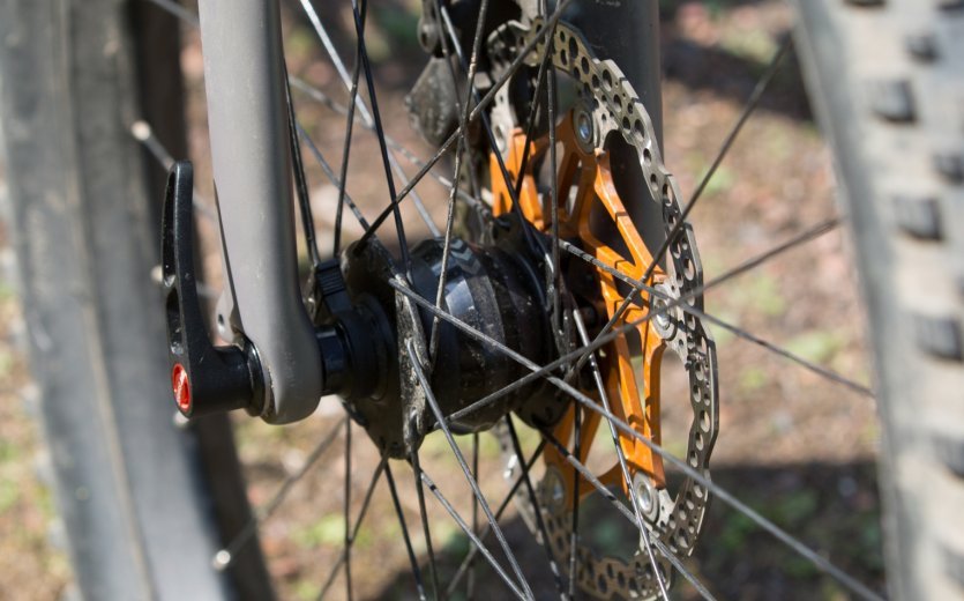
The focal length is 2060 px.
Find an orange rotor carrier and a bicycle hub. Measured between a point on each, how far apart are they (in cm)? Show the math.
Orange rotor carrier: pixel (628, 260), depth ≈ 65.4 cm
Bicycle hub: pixel (385, 332), depth ≈ 65.8 cm
Gap in the image plane ≈ 8.1 cm
Depth gap = 65.8 - 65.4 = 0.4 cm
Total distance = √(gap in the image plane² + depth gap²) = √(8.1² + 0.4²) = 8.1 cm
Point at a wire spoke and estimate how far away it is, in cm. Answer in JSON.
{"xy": [604, 340], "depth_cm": 57.4}
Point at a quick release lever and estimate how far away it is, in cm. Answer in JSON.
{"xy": [187, 325], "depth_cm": 64.6}
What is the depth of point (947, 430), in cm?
48.2
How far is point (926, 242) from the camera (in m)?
0.48
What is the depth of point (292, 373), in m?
0.65
